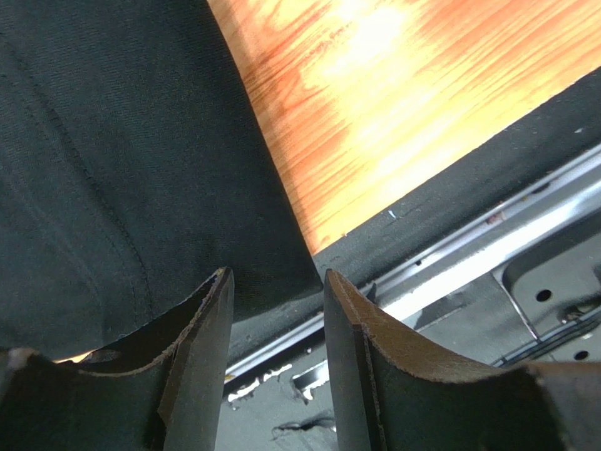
point <327, 262> distance to camera:
18.6 cm
point <503, 249>-the black cloth located at <44, 170> closer to camera:
The black cloth located at <44, 170>
closest to lens, point <29, 178> or point <45, 262>:
Point <29, 178>
